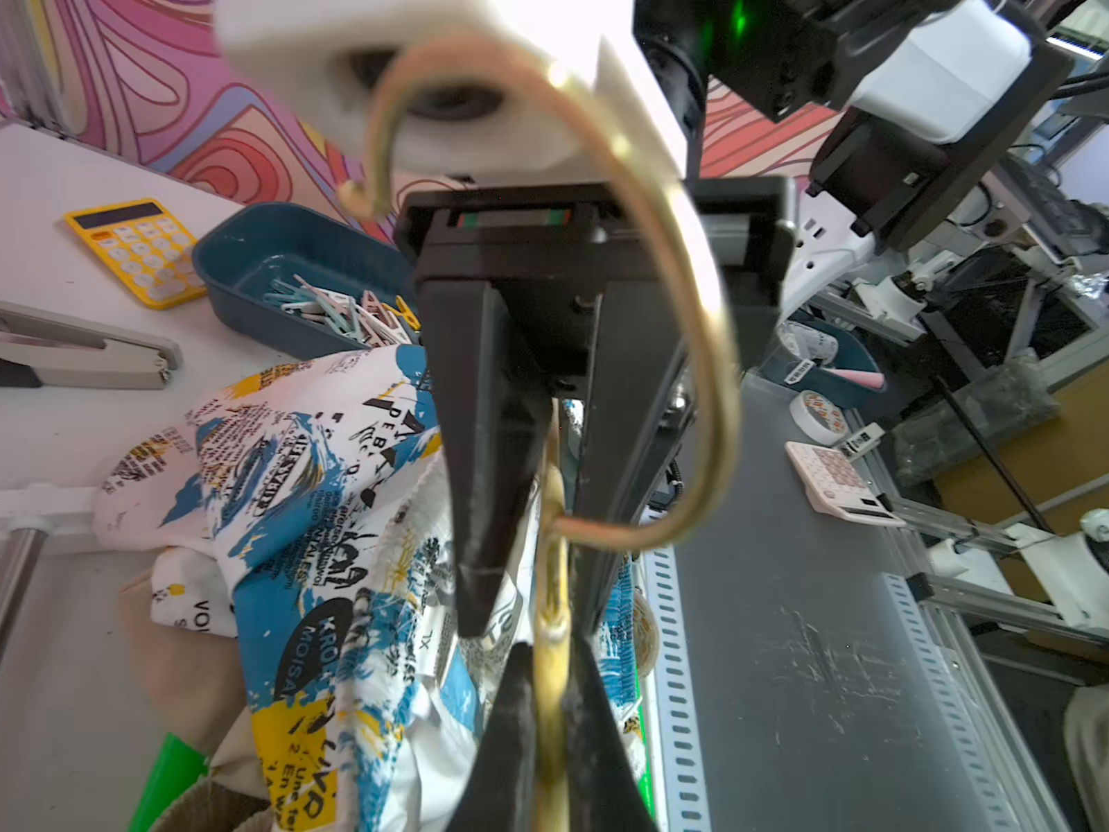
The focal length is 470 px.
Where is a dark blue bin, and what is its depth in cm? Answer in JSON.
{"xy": [278, 240], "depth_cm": 55.5}
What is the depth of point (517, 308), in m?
0.123
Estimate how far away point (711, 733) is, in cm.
41.3
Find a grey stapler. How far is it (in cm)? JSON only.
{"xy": [20, 344], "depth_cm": 37.7}
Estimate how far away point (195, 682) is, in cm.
23.5
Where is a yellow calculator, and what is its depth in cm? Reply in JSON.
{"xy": [140, 240], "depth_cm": 49.5}
